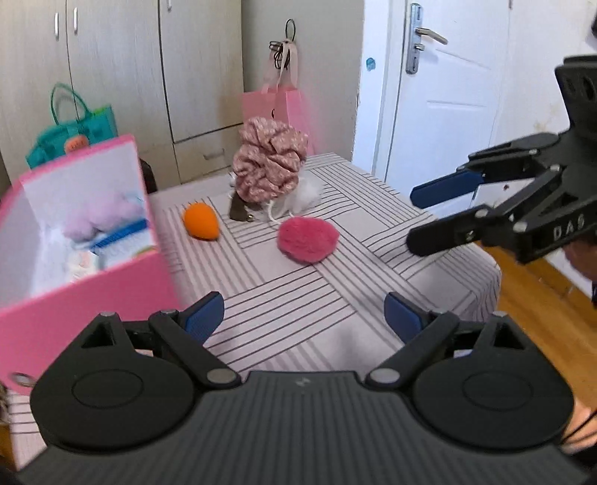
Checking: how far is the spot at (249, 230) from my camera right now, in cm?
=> 34.3
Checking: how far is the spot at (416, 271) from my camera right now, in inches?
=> 11.5
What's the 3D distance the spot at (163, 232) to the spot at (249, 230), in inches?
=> 4.6
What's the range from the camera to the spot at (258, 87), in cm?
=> 102.4
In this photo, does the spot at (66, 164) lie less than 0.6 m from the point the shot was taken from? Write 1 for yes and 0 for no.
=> 1
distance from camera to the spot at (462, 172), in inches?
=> 6.9
